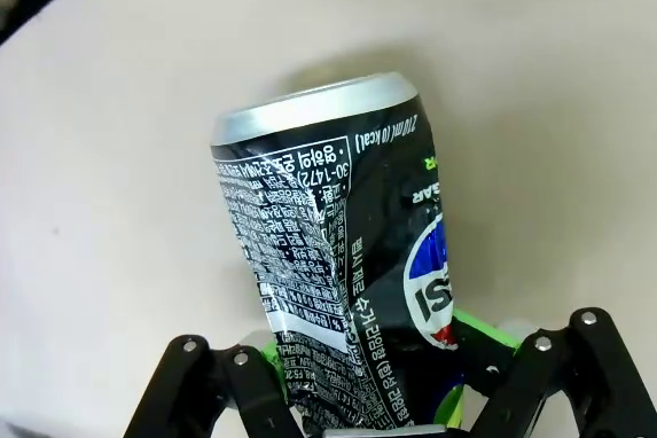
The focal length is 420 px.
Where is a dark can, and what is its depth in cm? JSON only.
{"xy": [327, 169], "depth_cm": 9.1}
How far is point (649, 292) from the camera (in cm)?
13.8
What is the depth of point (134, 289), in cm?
16.9
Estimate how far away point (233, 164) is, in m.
0.098
